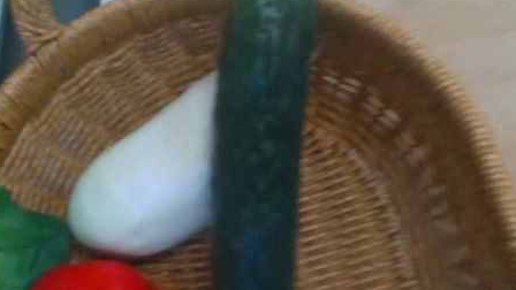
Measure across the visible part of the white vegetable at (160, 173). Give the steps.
True span ≈ 5.7 cm
Opposite edges: (129, 133), (203, 228)
Span in pixels = √((203 − 129)² + (228 − 133)²) = 120 px
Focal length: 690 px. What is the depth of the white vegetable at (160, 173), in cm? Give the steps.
Depth = focal length × true span ÷ span in pixels = 690 × 5.7 ÷ 120 = 32.8 cm
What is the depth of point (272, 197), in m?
0.267
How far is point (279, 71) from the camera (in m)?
0.258
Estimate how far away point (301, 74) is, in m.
0.264
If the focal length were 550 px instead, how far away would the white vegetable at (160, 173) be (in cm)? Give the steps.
Depth = focal length × true span ÷ span in pixels = 550 × 5.7 ÷ 120 = 26.1 cm
